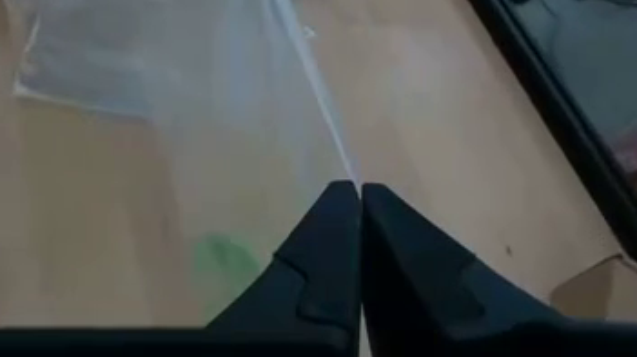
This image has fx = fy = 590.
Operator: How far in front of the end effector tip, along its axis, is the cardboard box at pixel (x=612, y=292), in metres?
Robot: 0.146 metres more.
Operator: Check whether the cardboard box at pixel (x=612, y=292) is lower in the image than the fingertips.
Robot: Yes.
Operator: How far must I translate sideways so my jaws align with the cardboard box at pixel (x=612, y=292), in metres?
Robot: Something like 0.148 metres right.
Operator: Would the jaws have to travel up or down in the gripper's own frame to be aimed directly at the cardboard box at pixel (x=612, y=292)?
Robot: Move down.
